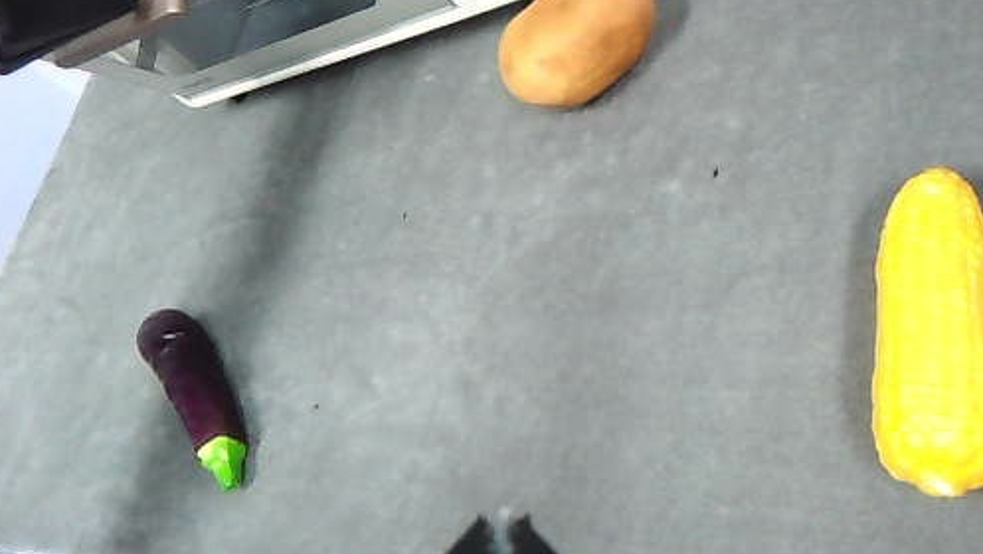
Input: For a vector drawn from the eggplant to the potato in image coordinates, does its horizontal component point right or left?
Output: right
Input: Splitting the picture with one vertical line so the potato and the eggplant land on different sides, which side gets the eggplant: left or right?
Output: left
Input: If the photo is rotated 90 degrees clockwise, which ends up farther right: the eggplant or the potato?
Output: the potato
